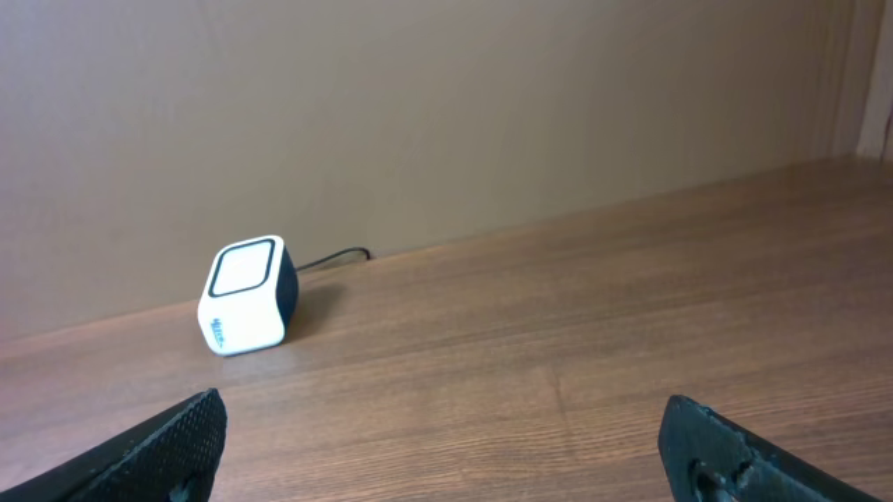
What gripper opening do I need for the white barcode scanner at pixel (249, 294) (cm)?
Best guess: 11.0 cm.
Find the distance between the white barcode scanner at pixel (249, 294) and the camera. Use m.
I'd say 0.481 m.
